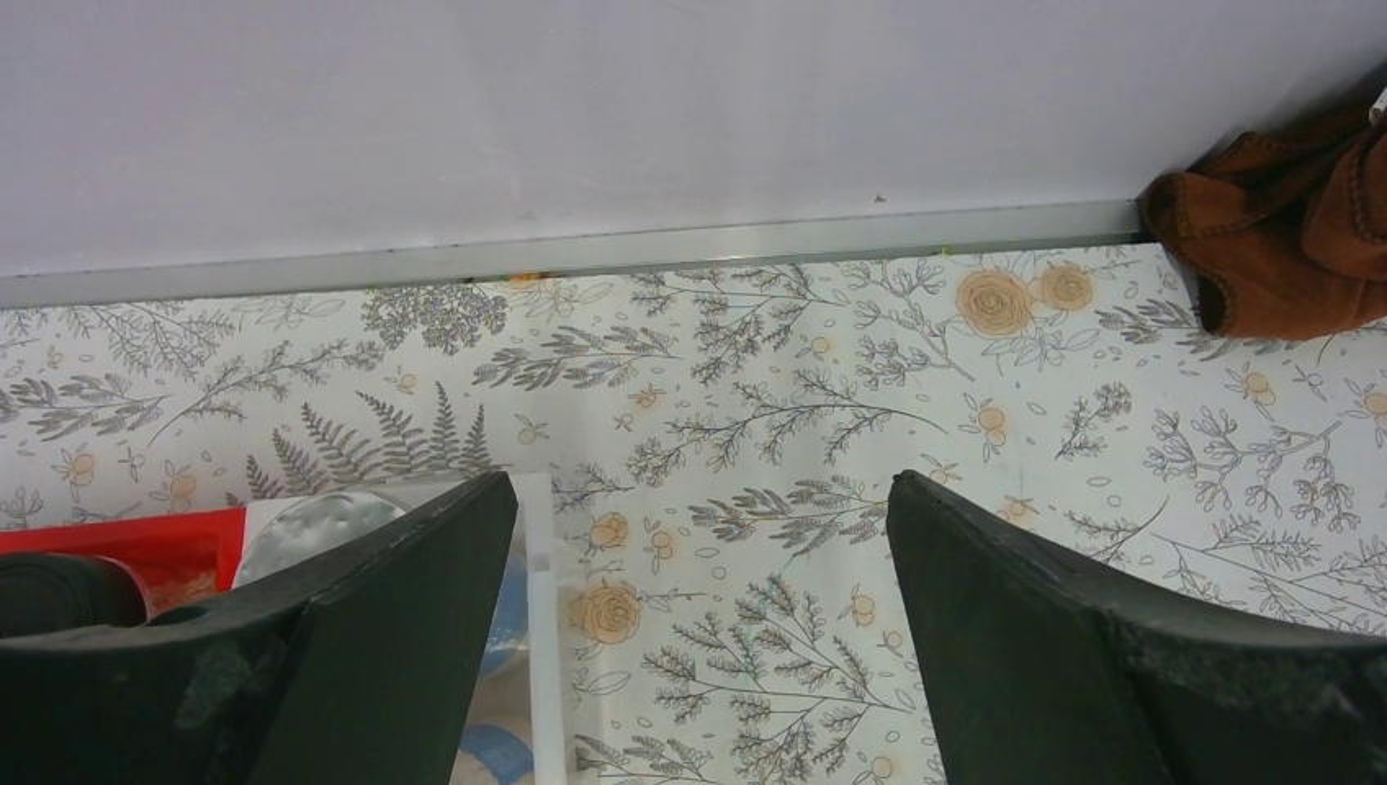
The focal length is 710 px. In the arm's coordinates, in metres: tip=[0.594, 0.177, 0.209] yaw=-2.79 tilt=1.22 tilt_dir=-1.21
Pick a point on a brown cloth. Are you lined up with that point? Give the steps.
Brown cloth: pixel (1268, 216)
Where the gripper would land if it went straight down: (716, 581)
Offset right in the picture ≈ 0.288 m
Offset up in the picture ≈ 0.176 m
Picture right, in the arm's axes = (cos(yaw), sin(yaw)) = (cos(-2.79), sin(-2.79)) = (-0.939, -0.344)
Picture up, in the arm's axes = (-sin(yaw), cos(yaw)) = (0.344, -0.939)
Move = offset right × picture right + offset up × picture up = 0.288 × (-0.939, -0.344) + 0.176 × (0.344, -0.939) = (-0.210, -0.264) m
Target = tip + move = (0.594, 0.177) + (-0.210, -0.264) = (0.384, -0.087) m
Length of the move = √((-0.210)² + (-0.264)²) = 0.337 m
Lined up (within 0.02 m)? 0.337 ≥ 0.02, so no
